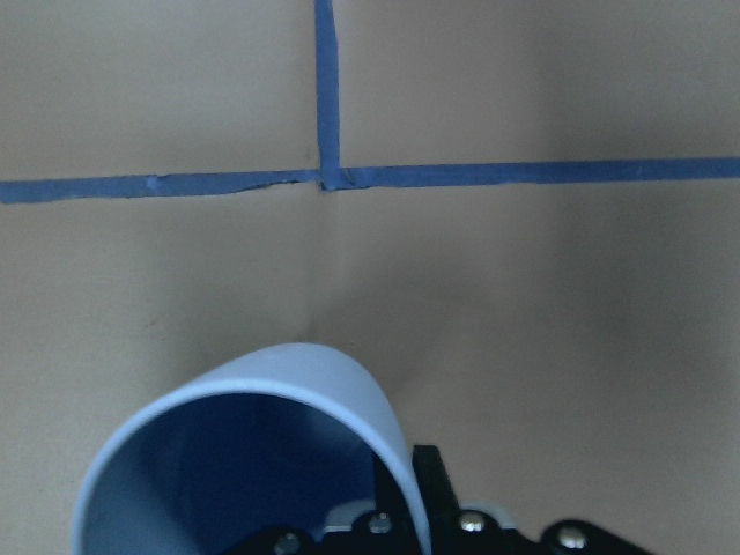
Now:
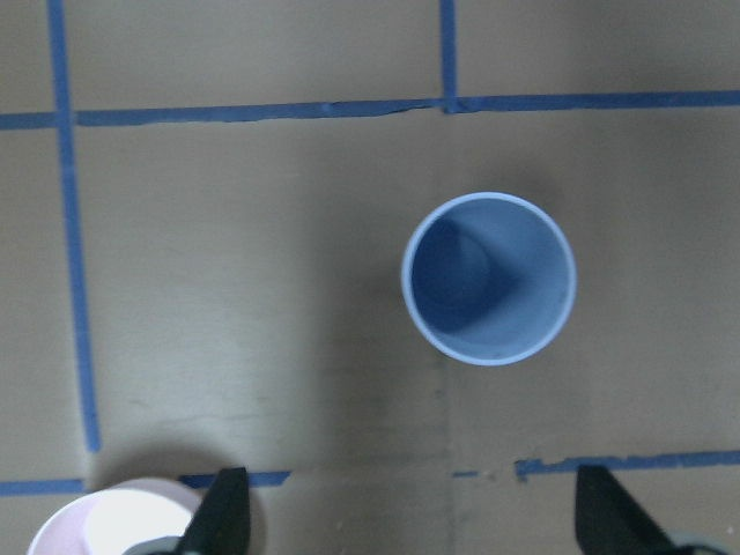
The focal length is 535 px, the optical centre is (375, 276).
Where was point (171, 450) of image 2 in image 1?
out of view
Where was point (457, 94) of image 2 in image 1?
[340, 163]
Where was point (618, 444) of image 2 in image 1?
out of view
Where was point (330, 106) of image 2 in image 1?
[158, 181]
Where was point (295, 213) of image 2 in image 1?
[105, 333]
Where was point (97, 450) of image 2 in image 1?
out of view
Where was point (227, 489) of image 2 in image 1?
on the gripper
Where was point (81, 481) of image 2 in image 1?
out of view
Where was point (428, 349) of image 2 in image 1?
hidden
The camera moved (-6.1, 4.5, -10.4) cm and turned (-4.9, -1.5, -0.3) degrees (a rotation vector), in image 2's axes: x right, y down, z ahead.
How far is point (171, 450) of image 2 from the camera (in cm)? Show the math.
Same point in image 1: out of view, so can't triangulate
Depth by eye ≈ 35.1 cm
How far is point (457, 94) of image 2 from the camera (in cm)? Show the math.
Same point in image 1: (340, 163)
Lens distortion: small
Without the rotation = (340, 163) rotated by (4.9, 1.5, 0.3) degrees = (354, 114)
Shift in x = 354 − 457 = -103 px
Pixels from centre = 354 − 375 = -21 px
Depth = (focal length × move right − pixels from centre × move ahead) ÷ shift = (535 × (-6.1) − (-21) × (-10.4)) ÷ (-103) = (-3263.5 − 218.4) ÷ (-103) = -3481.9 ÷ (-103) = 33.8 cm
